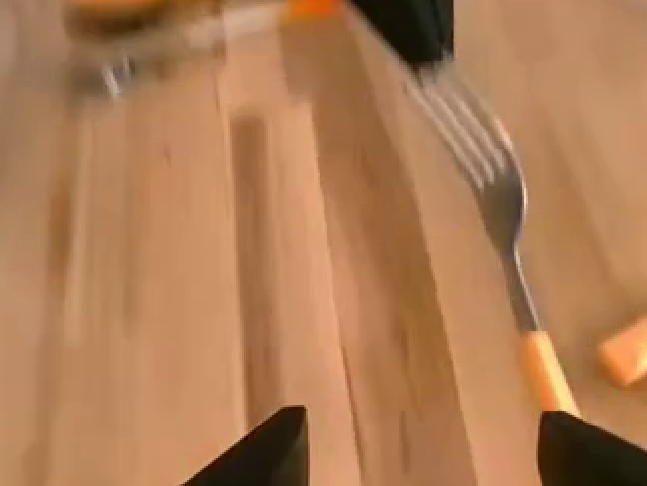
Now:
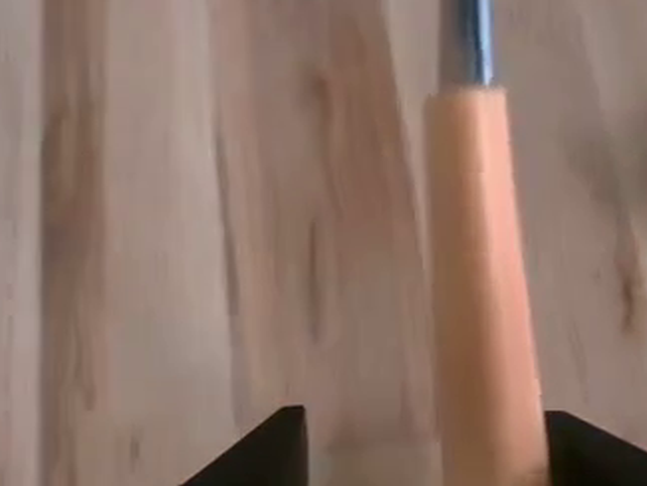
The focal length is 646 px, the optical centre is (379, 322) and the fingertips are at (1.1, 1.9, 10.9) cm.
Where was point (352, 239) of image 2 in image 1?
[424, 420]
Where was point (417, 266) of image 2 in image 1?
[463, 442]
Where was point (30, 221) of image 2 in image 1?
[240, 409]
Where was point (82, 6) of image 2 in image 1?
[262, 289]
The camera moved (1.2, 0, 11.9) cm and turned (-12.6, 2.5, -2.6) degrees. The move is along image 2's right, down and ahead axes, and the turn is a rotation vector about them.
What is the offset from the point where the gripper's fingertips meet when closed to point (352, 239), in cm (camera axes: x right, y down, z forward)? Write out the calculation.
Same point in image 1: (424, 420)
Lens distortion: small
With the camera's turn undone = (424, 420) rotated by (12.6, -2.5, 2.6) degrees = (394, 278)
Shift in x = 394 − 352 = 42 px
Pixels from centre = 394 − 379 = 15 px
Depth = (focal length × move right − pixels from centre × move ahead) ÷ shift = (646 × 1.2 − 15 × 11.9) ÷ 42 = (775.2 − 178.5) ÷ 42 = 596.7 ÷ 42 = 14.2 cm
Right of the camera = (x − centre x) × depth ÷ focal length = (352 − 379) × 14.2 ÷ 646 = -0.6 cm
Down from the camera = (y − centre y) × depth ÷ focal length = (239 − 322) × 14.2 ÷ 646 = -1.8 cm
From the fingertips = (right, down, depth) − fingertips = (-0.6, -1.8, 14.2) − (1.1, 1.9, 10.9) = (-1.7, -3.7, 3.3) cm
Between the fingers? no
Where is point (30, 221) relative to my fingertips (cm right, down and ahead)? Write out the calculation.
Same point in image 1: (240, 409)
Lens distortion: small
With the camera's turn undone = (240, 409) rotated by (12.6, -2.5, 2.6) degrees = (210, 259)
Shift in x = 210 − 30 = 180 px
Pixels from centre = 210 − 379 = -169 px
Depth = (focal length × move right − pixels from centre × move ahead) ÷ shift = (646 × 1.2 − (-169) × 11.9) ÷ 180 = (775.2 − (-2011.1)) ÷ 180 = 2786.3 ÷ 180 = 15.5 cm
Right of the camera = (x − centre x) × depth ÷ focal length = (30 − 379) × 15.5 ÷ 646 = -8.4 cm
Down from the camera = (y − centre y) × depth ÷ focal length = (221 − 322) × 15.5 ÷ 646 = -2.4 cm
From the fingertips = (right, down, depth) − fingertips = (-8.4, -2.4, 15.5) − (1.1, 1.9, 10.9) = (-9.5, -4.3, 4.6) cm
Between the fingers? no
